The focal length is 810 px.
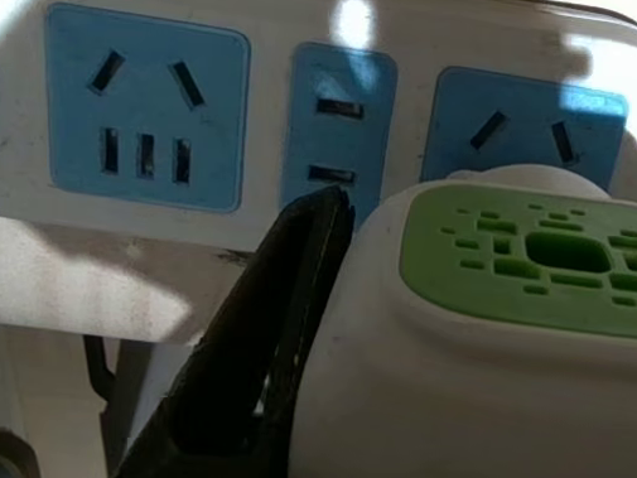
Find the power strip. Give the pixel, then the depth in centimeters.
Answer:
(20, 109), 13.7 centimeters

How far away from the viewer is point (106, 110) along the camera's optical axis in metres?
0.14

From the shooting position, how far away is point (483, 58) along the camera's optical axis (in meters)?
0.12

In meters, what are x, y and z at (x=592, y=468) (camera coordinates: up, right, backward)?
(-0.019, 0.023, -0.066)

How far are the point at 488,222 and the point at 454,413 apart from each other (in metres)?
0.03

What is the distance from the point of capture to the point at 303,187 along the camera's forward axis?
0.442 feet

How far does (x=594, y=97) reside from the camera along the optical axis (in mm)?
122

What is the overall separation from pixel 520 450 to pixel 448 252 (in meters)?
0.02

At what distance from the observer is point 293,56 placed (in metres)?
0.13

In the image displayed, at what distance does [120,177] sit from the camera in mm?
139

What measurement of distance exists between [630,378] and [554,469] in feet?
0.04

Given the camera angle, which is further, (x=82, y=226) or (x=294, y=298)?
(x=82, y=226)

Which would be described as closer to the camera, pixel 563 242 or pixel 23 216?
pixel 563 242

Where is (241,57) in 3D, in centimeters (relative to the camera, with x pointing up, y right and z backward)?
(2.8, -1.1, -12.8)

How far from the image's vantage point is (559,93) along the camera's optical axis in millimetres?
123

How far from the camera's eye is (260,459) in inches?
3.01

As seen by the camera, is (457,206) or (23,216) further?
(23,216)
